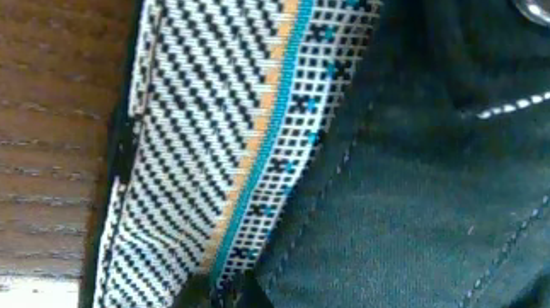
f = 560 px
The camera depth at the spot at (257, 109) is 0.08 m.
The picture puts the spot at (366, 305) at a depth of 0.10 m.
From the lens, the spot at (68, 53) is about 0.07 m away.
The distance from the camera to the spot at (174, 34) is 0.07 m.
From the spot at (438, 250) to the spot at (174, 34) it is 0.06 m.
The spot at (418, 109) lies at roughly 0.09 m from the camera.
